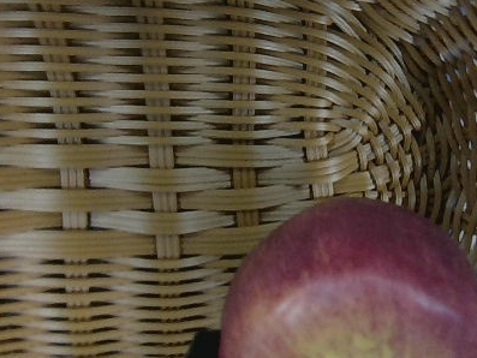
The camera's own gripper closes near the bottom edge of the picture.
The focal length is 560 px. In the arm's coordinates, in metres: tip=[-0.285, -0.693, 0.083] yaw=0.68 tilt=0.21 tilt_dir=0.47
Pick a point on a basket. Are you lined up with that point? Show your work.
Basket: at (183, 53)
Where the gripper would land: (355, 351)
Offset right in the image: about -0.044 m
Offset up in the image: about 0.087 m
Image right, in the arm's axes = (cos(yaw), sin(yaw)) = (cos(0.68), sin(0.68)) = (0.778, 0.629)
Image up, in the arm's axes = (-sin(yaw), cos(yaw)) = (-0.629, 0.778)
Move = offset right * image right + offset up * image up = -0.044 * (0.778, 0.629) + 0.087 * (-0.629, 0.778) = (-0.089, 0.040) m
Target = tip + move = (-0.285, -0.693) + (-0.089, 0.040) = (-0.374, -0.653) m
Distance to move = sqrt((-0.089)^2 + 0.040^2) = 0.098 m
Lined up (within 0.02 m)? 0.098 >= 0.02, so no
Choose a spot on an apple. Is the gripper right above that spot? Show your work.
Apple: at (362, 333)
Where the gripper would land: (355, 351)
Offset right in the image: about -0.009 m
Offset up in the image: about 0.027 m
Image right, in the arm's axes = (cos(yaw), sin(yaw)) = (cos(0.68), sin(0.68)) = (0.778, 0.629)
Image up, in the arm's axes = (-sin(yaw), cos(yaw)) = (-0.629, 0.778)
Move = offset right * image right + offset up * image up = -0.009 * (0.778, 0.629) + 0.027 * (-0.629, 0.778) = (-0.024, 0.015) m
Target = tip + move = (-0.285, -0.693) + (-0.024, 0.015) = (-0.309, -0.678) m
Distance to move = sqrt((-0.024)^2 + 0.015^2) = 0.028 m
Lined up (within 0.02 m)? 0.028 >= 0.02, so no
